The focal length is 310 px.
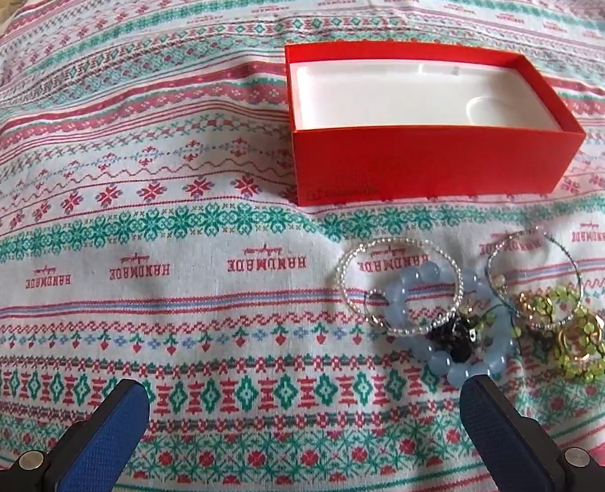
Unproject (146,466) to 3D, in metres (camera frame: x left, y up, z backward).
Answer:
(0.074, -0.101, -0.137)

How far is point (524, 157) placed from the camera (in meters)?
0.19

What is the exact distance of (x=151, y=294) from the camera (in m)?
0.18

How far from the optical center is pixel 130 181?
211mm

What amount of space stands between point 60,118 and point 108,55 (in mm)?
85

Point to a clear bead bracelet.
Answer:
[351,260]

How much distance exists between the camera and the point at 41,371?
163 millimetres

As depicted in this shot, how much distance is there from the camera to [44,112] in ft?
0.92

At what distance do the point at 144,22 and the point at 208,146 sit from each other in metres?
0.27

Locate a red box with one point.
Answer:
(431, 172)

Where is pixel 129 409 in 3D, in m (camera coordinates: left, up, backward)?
(0.052, -0.047, -0.092)

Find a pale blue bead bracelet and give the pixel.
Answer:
(441,359)

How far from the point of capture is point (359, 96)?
21.6cm

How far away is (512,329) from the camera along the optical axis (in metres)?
0.17

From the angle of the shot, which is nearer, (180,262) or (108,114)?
(180,262)

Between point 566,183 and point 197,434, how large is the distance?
286mm

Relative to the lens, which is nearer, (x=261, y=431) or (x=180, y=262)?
(x=261, y=431)

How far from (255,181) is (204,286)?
7.1cm

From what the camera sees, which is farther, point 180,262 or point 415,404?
point 180,262

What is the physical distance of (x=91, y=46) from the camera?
352 mm
